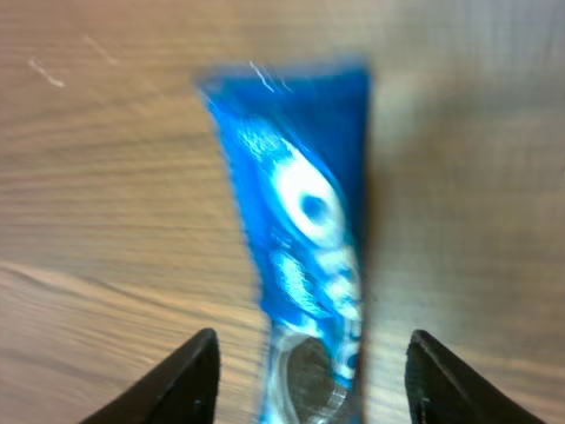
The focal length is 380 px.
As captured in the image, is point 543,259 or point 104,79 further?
point 104,79

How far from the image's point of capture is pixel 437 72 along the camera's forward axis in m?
0.143

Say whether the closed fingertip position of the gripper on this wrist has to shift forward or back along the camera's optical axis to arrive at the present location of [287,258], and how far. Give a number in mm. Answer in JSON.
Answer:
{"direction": "forward", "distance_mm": 57}

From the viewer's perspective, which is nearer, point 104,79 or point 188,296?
point 104,79

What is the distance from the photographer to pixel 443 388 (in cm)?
6.7

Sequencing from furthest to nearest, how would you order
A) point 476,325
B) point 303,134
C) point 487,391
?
point 476,325 > point 303,134 > point 487,391

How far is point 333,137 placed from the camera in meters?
0.140

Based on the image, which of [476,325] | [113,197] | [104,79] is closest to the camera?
[476,325]

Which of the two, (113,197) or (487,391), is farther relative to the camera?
(113,197)

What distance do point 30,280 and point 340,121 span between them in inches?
9.28

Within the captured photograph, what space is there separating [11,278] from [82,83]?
15.1 cm

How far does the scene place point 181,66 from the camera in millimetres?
180

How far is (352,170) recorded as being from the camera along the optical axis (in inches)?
5.65

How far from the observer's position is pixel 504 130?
0.461 ft

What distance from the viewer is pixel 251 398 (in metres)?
0.225

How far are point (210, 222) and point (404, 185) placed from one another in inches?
3.89

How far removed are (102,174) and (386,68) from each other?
0.519 ft

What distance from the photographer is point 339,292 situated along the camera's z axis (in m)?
0.148

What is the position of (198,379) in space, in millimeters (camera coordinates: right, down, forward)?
(-17, 35, 81)

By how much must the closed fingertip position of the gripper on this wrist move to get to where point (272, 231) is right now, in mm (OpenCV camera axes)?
(-11, -27, 56)

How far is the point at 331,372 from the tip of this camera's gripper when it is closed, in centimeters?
7.7

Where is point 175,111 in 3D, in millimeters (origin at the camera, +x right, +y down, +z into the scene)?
(-51, -49, 188)

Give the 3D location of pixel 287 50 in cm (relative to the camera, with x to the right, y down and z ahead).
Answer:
(0.3, -6.8, 16.1)

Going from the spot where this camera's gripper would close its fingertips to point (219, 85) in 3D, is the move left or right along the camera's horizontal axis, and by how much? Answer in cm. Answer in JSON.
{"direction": "left", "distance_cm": 3.5}

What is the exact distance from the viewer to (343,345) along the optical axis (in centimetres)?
15.5

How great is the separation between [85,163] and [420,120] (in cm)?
17.7

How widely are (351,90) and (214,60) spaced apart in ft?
0.214
